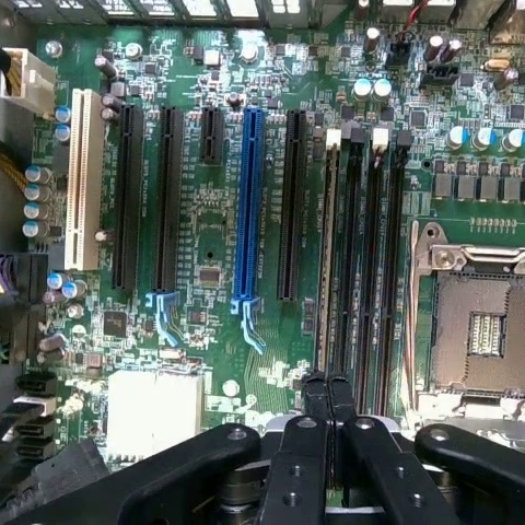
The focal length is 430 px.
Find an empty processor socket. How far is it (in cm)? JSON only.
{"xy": [487, 327], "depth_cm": 20.2}
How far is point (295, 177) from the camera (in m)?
0.203
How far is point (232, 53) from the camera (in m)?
0.209
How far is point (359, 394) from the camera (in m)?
0.205
